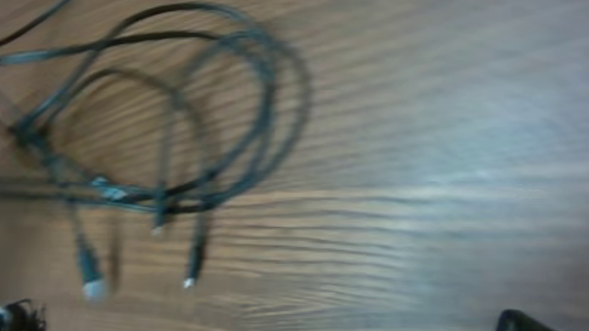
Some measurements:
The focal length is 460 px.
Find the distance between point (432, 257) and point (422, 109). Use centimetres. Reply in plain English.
Around 8.3 centimeters.
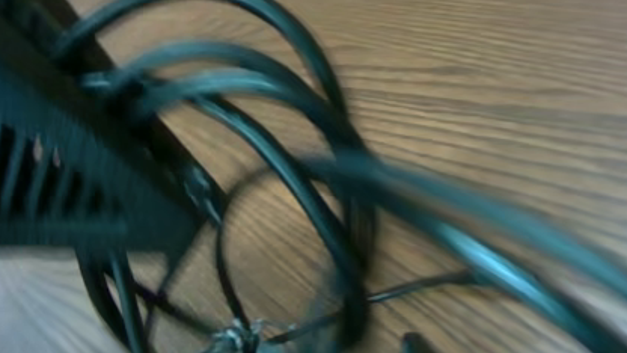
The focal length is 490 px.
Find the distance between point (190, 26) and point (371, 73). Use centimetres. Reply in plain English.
Around 29.6 centimeters.
